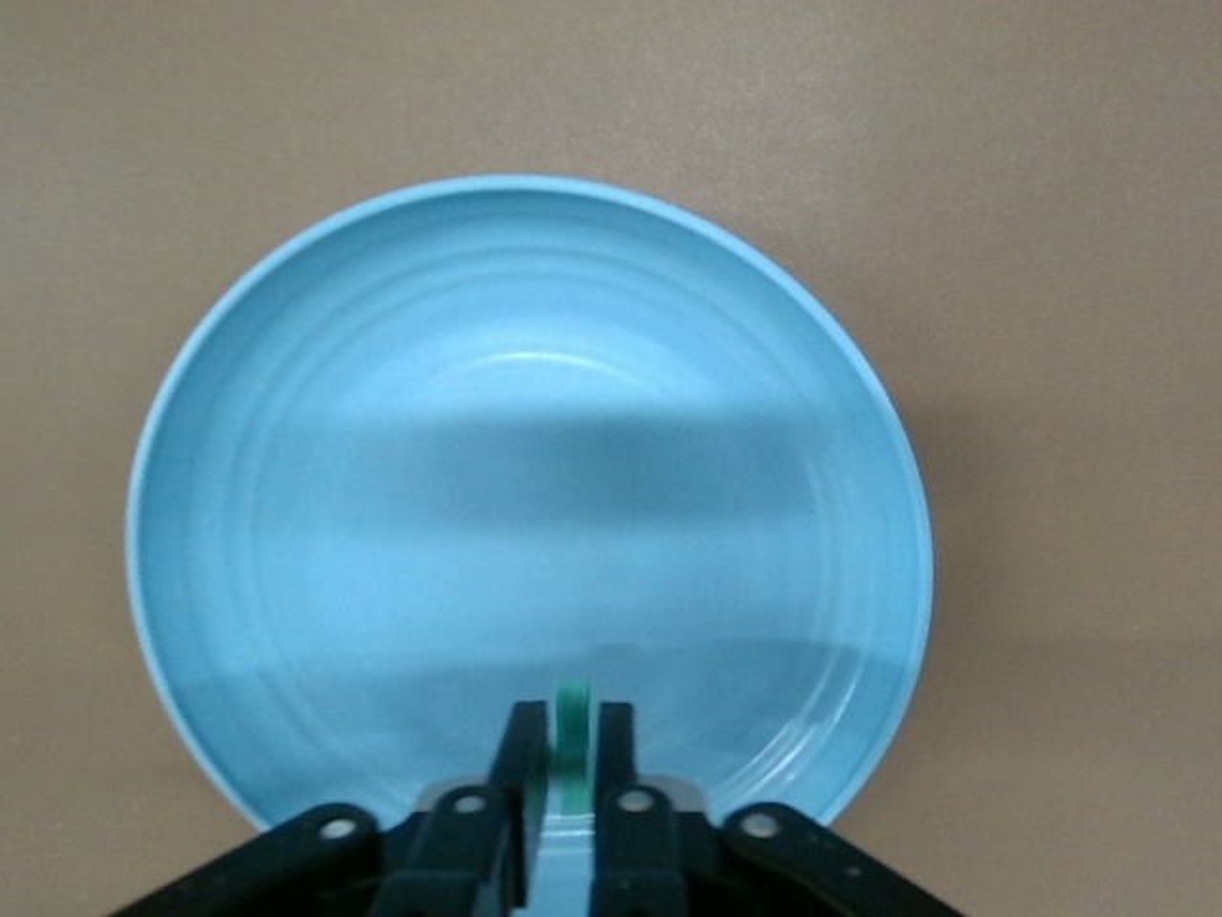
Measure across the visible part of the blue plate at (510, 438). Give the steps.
Real span ≈ 18.8 cm
Edge pixels: (130, 503), (920, 494)
Span in pixels = √((920 − 130)² + (503 − 494)²) = 790 px
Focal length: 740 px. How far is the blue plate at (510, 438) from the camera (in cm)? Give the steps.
Distance from the camera = focal length × real span / span in pixels = 740 × 18.8 / 790 = 17.6 cm
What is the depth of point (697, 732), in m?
0.207
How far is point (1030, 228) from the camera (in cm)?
18.1
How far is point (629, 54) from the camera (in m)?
0.176
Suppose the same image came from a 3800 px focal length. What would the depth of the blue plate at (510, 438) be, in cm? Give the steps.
Distance from the camera = focal length × real span / span in pixels = 3800 × 18.8 / 790 = 90.4 cm
